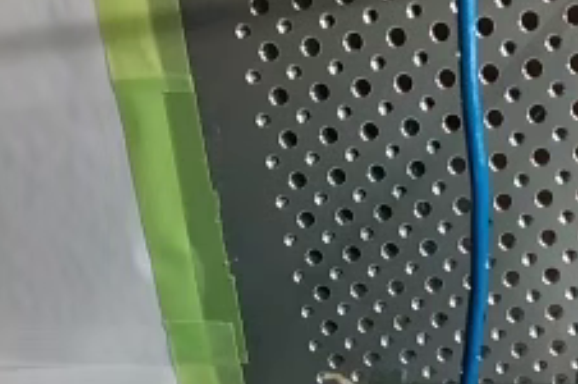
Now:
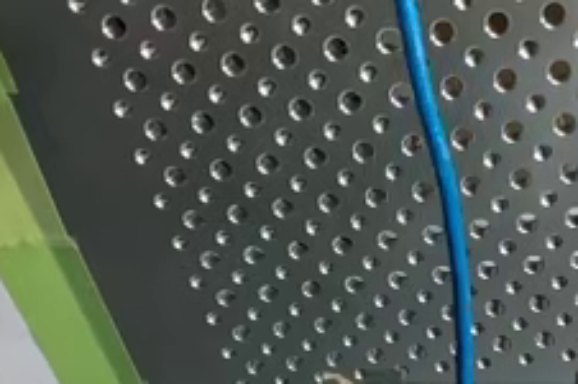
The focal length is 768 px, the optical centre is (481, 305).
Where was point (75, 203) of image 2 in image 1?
out of view
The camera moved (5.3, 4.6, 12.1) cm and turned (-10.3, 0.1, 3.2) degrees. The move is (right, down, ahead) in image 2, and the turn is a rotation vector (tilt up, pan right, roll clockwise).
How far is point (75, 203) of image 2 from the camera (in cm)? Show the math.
Same point in image 1: out of view, so can't triangulate
Estimated depth ≈ 32.8 cm
